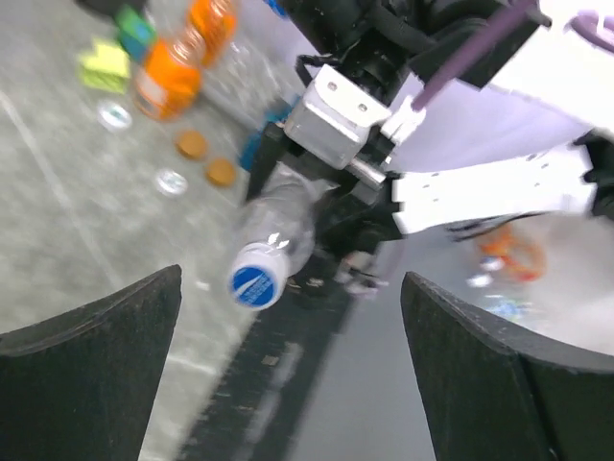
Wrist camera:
**How far does the camera sit from the surface at (351,399)?**
50.2 cm

**Kindly provide the distance between the surface at (192,385) and the surface at (128,378).**
31.9 cm

**Guess how far the surface at (128,378) is from the lens.**
10.4 cm

**Please report the distance between the lens and the surface at (92,48).**
45.6 cm

**From the camera's viewpoint, is the surface at (465,241) closer in than the surface at (88,177)? Write 1 for yes and 0 for no.**
0

**What distance separates the surface at (498,126) from the camera?**
65.6 cm

**Report the depth value at the surface at (192,385).**
39.2 cm

